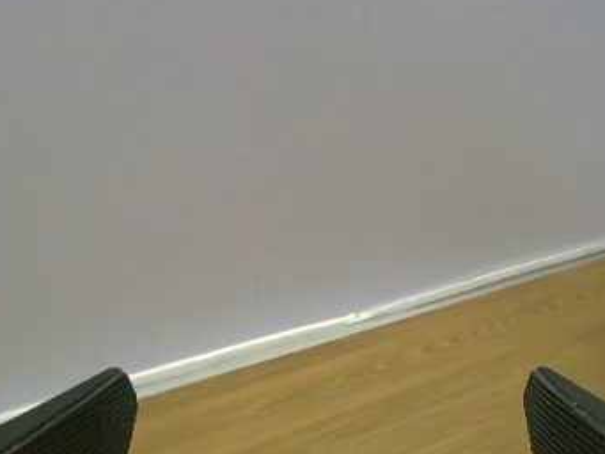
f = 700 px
Q: What is the depth value of the spot at column 270, row 419?
[A] 400mm
[B] 643mm
[C] 249mm
A: B
Q: Need the farther of the spot at column 495, row 213 and the spot at column 2, row 160 from the camera.
[A] the spot at column 2, row 160
[B] the spot at column 495, row 213
A: B
Q: Compute the depth of the spot at column 456, row 421 in camera coordinates.
[A] 285mm
[B] 623mm
[C] 131mm
[D] 60mm
A: B
Q: What is the distance between the spot at column 270, row 419 and the spot at column 2, row 160, measured point to point?
[A] 78mm
[B] 321mm
[C] 651mm
[D] 158mm
A: B
Q: Can you tell how far the spot at column 267, row 362 is from the camera?
[A] 724mm
[B] 219mm
[C] 1317mm
[D] 398mm
A: A
